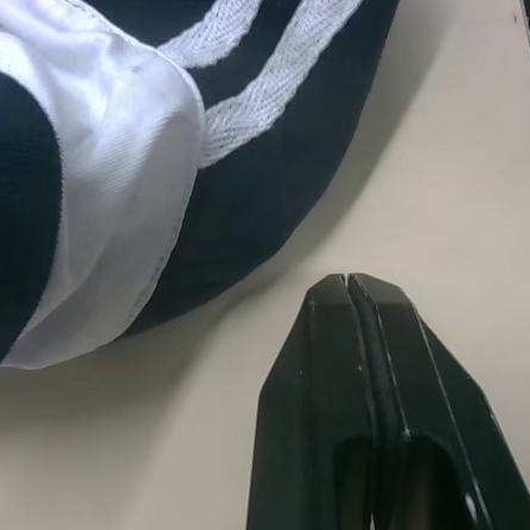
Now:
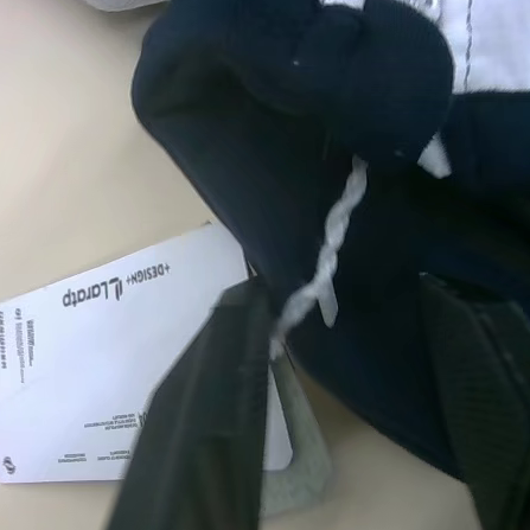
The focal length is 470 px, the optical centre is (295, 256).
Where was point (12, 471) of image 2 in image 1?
out of view
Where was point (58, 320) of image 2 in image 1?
out of view
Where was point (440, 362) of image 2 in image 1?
on the gripper
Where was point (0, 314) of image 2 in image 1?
out of view
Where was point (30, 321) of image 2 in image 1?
out of view
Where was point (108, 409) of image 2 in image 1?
out of view
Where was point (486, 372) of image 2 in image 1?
on the gripper
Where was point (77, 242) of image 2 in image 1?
out of view
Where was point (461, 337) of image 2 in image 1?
on the gripper
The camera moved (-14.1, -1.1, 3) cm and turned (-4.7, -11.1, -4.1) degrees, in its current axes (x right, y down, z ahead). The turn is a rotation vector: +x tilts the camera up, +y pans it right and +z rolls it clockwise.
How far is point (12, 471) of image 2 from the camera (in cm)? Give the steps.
In image 1: out of view, so can't triangulate
Depth by eye ≈ 15.0 cm
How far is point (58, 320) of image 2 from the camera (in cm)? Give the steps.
In image 1: out of view, so can't triangulate
Depth by eye ≈ 15.1 cm
